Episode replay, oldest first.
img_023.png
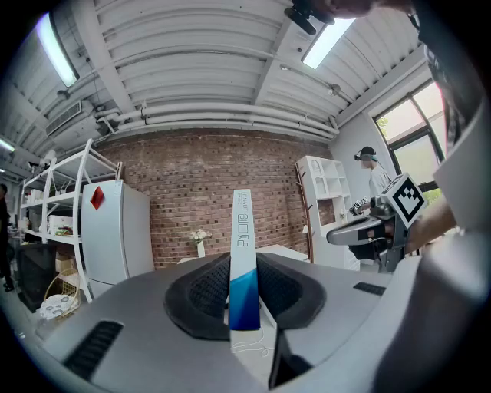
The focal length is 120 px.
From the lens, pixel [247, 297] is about 0.08 m away.
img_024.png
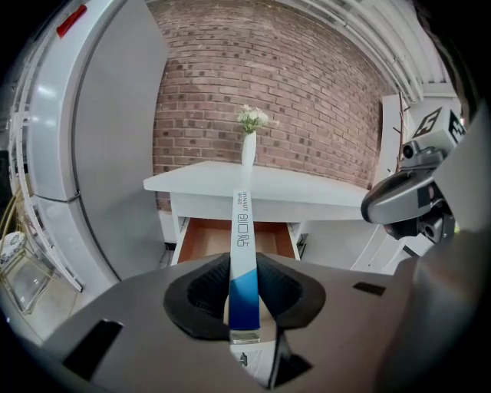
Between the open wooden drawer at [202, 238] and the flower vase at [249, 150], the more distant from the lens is the flower vase.
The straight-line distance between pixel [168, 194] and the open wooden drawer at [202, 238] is 0.58 m.
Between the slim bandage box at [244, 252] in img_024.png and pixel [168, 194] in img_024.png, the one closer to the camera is the slim bandage box at [244, 252] in img_024.png.
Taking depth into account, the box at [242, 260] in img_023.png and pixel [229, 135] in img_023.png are 1.91 m apart.
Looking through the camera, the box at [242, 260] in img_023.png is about 0.10 m away.
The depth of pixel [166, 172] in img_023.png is 1.32 m.
